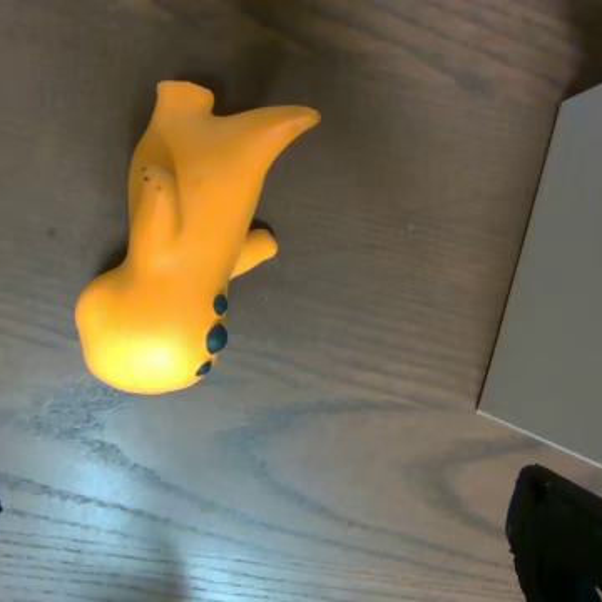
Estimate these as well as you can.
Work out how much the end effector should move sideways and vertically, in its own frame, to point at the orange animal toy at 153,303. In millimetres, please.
Left 38mm, down 28mm.
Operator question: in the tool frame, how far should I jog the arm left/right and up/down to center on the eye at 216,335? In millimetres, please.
Left 12mm, down 44mm.
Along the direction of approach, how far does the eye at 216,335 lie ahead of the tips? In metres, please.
About 0.134m.
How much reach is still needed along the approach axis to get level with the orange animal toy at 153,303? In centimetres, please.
About 13.2cm.
